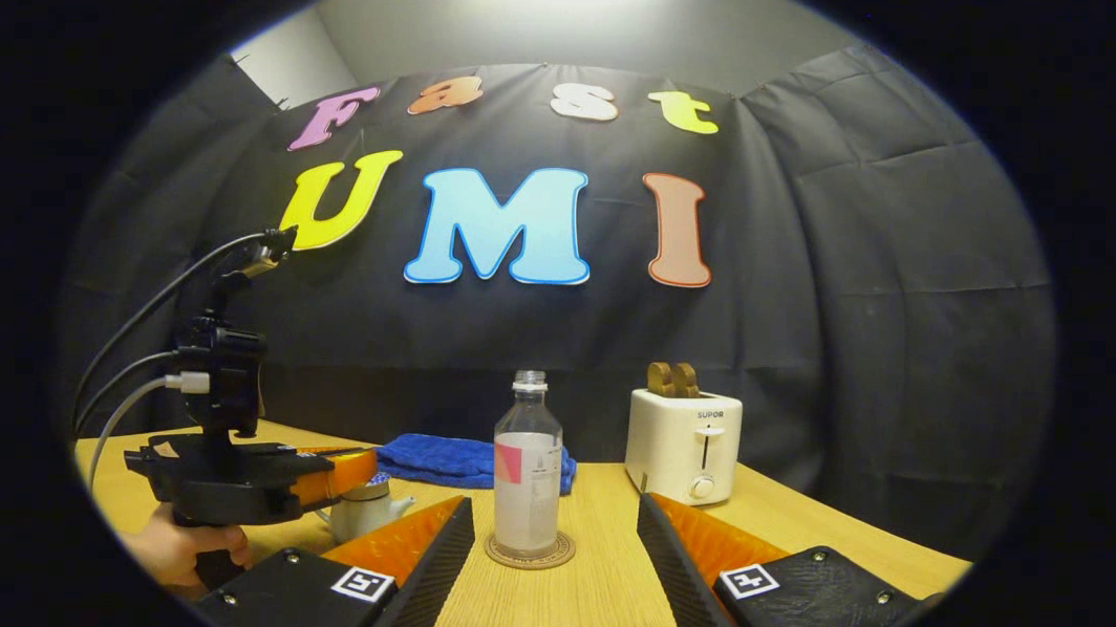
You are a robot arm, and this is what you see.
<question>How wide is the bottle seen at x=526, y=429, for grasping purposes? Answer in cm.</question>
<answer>Around 5.3 centimetres</answer>
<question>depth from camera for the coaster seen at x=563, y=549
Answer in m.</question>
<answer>Around 0.266 metres</answer>
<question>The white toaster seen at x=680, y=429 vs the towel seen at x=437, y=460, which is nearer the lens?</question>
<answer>The white toaster</answer>
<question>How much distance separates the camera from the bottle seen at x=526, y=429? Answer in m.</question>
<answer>Around 0.253 metres</answer>
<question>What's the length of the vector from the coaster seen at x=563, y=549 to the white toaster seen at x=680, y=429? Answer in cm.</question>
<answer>Around 19.8 centimetres</answer>
